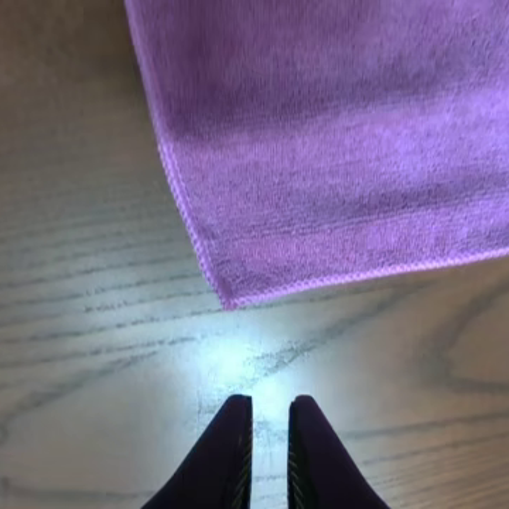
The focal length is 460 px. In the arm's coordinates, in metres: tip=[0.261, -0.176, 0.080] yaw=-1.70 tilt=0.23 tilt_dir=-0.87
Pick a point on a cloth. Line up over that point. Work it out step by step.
Cloth: at (400, 135)
Where the gripper would land: (231, 282)
Gap right in the image ~ 0.061 m
Gap up in the image ~ 0.055 m
Image right, in the arm's axes = (cos(yaw), sin(yaw)) = (cos(-1.70), sin(-1.70)) = (-0.129, -0.992)
Image up, in the arm's axes = (-sin(yaw), cos(yaw)) = (0.992, -0.129)
Move = gap right * image right + gap up * image up = 0.061 * (-0.129, -0.992) + 0.055 * (0.992, -0.129) = (0.047, -0.068) m
Target = tip + move = (0.261, -0.176) + (0.047, -0.068) = (0.308, -0.244) m
Distance to move = sqrt(0.047**2 + (-0.068)**2) = 0.083 m
Lined up before moving (within 0.02 m)? 0.083 >= 0.02, so no
